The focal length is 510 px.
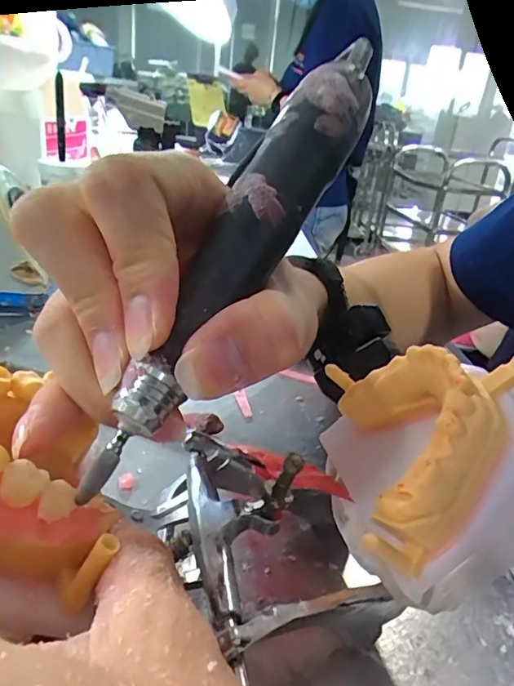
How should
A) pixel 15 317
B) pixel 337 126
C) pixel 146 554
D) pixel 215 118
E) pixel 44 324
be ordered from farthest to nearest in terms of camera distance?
pixel 215 118
pixel 15 317
pixel 337 126
pixel 44 324
pixel 146 554

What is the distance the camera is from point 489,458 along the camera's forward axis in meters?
0.144

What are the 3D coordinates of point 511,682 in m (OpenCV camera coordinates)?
(0.082, 0.108, 0.164)

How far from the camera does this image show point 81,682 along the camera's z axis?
0.070 m

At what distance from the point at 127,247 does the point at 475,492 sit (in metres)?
0.113

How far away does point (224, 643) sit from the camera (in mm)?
125

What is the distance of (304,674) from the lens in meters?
0.155

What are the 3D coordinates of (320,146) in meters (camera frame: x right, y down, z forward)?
(0.021, -0.064, 0.168)

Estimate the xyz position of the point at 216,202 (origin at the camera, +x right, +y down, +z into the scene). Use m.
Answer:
(-0.012, -0.043, 0.156)

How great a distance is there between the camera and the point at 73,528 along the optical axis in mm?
120

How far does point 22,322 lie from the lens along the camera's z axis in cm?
36.6

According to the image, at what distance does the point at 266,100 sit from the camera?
1.301m

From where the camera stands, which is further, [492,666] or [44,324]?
[492,666]

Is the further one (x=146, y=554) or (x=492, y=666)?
(x=492, y=666)

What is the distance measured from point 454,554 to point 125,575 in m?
0.090

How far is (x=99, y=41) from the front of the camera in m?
1.335

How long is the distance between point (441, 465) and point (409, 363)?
0.036m

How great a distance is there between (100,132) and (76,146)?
0.419m

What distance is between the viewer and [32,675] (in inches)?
2.66

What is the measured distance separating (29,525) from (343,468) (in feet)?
0.367

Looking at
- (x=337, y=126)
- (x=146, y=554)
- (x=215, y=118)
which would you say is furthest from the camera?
(x=215, y=118)

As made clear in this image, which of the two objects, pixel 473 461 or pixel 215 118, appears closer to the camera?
pixel 473 461

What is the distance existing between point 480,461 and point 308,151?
10.8 centimetres
